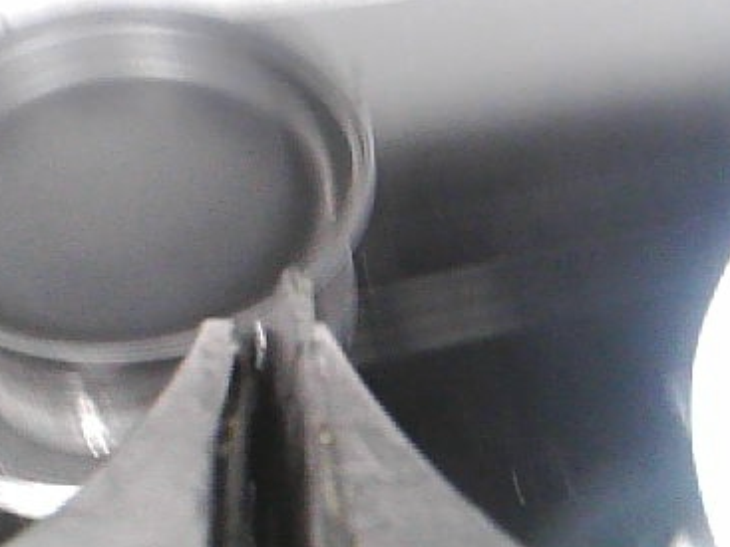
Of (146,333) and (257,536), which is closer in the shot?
(257,536)

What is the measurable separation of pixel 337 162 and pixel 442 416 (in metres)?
0.101

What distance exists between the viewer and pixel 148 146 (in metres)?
0.359

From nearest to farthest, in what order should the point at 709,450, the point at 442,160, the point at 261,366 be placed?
the point at 261,366, the point at 709,450, the point at 442,160

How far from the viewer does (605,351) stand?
394mm

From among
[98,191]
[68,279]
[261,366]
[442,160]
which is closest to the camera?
[261,366]

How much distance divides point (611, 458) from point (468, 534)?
0.310 meters

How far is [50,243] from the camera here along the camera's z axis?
32.5 cm

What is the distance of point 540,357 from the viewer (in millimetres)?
388

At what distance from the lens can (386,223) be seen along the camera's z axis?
424mm

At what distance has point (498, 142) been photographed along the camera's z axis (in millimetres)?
469

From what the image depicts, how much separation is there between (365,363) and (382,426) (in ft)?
0.962

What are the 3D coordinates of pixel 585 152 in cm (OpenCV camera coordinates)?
(10.5, -5.8, 47.3)

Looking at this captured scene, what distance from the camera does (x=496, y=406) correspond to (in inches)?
14.64

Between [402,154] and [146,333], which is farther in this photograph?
[402,154]

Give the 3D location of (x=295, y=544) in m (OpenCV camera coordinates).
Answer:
(-0.006, 0.022, 0.081)

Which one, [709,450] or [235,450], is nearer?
[235,450]

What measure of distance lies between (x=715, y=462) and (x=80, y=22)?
267 millimetres

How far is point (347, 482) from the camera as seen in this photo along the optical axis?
0.075 m

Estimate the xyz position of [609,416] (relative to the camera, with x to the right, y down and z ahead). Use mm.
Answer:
(89, 51, 376)

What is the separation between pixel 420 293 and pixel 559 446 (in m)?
0.079

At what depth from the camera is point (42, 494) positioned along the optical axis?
324 mm

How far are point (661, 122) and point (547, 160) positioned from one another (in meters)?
0.074
